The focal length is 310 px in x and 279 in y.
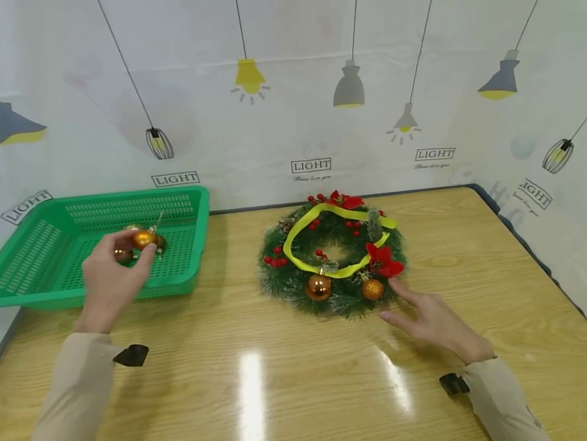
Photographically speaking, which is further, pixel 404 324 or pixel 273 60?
pixel 273 60

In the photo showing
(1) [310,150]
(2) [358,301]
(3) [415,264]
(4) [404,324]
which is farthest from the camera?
(1) [310,150]

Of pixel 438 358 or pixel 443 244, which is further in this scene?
pixel 443 244

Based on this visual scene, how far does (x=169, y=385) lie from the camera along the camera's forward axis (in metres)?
0.482

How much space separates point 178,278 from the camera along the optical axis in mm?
516

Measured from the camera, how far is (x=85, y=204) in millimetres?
689

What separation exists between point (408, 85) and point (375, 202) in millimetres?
292

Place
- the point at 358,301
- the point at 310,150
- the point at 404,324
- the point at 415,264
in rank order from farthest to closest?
the point at 310,150, the point at 415,264, the point at 358,301, the point at 404,324

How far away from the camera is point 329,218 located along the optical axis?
26.51 inches

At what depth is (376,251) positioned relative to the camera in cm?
55.0

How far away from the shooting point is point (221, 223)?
2.412ft

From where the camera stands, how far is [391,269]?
53.9 centimetres

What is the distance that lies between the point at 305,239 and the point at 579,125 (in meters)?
0.522

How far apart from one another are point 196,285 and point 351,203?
36.3 cm

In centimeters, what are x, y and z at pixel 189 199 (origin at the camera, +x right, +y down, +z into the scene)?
(-22.6, -5.2, 68.7)

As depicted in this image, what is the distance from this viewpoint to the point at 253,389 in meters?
0.470

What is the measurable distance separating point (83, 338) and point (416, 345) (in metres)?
0.472

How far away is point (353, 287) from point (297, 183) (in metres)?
0.312

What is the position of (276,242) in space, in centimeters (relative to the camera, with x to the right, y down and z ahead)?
(-3.3, 4.8, 60.3)

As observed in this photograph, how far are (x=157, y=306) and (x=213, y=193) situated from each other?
28.2cm

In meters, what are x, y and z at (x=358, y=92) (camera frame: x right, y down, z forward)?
(0.127, -0.278, 0.594)

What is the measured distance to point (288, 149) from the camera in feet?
2.174

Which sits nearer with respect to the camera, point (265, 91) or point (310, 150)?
point (265, 91)
